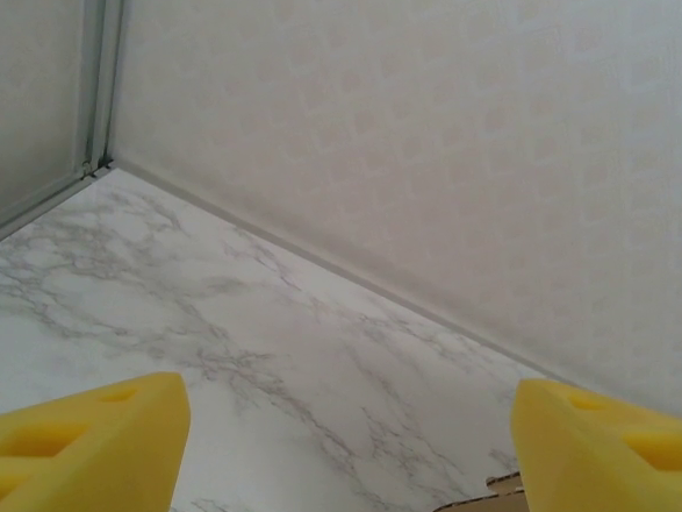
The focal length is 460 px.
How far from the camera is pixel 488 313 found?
2.109ft

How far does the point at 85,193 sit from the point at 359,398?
399mm

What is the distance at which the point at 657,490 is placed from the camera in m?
0.055

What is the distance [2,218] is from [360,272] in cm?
42.1

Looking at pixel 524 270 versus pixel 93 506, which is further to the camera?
pixel 524 270

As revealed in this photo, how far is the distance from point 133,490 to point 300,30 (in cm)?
50.3

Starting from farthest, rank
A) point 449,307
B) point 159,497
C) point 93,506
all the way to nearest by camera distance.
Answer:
1. point 449,307
2. point 159,497
3. point 93,506

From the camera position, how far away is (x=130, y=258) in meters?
0.497

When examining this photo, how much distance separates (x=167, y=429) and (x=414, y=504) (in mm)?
394

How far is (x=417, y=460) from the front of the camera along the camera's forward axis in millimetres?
451

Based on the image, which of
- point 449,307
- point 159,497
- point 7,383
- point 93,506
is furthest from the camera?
point 449,307

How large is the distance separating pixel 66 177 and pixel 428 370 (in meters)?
0.507

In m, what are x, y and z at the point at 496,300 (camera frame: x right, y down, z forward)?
(0.216, 0.062, 0.628)

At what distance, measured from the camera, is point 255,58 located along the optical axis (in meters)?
0.520

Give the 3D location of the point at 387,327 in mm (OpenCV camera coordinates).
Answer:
(59, 91, 578)

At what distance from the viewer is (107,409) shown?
0.075m

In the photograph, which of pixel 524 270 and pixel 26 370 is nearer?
pixel 26 370

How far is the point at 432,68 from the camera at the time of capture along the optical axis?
479 mm

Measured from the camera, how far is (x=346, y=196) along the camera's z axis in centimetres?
59.1

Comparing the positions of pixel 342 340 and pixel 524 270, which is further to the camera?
pixel 524 270

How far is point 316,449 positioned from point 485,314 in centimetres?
33.7

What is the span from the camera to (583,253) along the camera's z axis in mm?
555

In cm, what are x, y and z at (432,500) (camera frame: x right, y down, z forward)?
(8.7, 23.1, 42.4)
